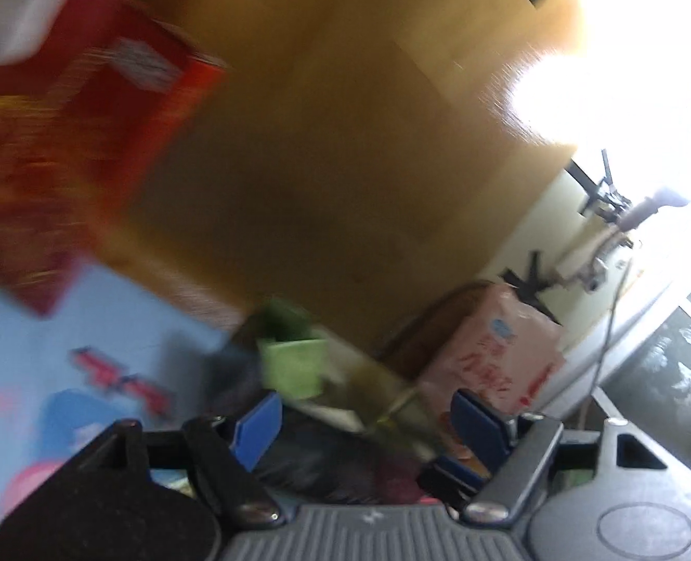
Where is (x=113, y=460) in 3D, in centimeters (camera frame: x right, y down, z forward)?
(-5.7, 4.2, 7.3)

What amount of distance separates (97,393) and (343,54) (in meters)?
0.311

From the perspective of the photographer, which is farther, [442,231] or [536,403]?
[536,403]

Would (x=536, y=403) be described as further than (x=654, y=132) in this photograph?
Yes

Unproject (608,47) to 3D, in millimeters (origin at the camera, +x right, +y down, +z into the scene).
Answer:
(313, -296, 326)

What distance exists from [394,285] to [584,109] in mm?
326

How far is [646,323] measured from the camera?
23.92 inches

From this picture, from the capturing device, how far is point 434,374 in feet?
1.547

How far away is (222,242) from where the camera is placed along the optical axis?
354 millimetres

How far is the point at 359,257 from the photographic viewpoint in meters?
0.402

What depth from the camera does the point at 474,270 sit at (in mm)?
442

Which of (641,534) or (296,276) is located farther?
(296,276)

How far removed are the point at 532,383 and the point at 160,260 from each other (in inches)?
19.74

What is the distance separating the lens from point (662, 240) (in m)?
0.580

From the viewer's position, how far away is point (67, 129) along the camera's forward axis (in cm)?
15.8

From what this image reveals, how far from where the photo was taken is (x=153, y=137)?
179 millimetres

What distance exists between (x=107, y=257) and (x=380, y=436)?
0.273 metres

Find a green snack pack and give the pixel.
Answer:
[294,368]
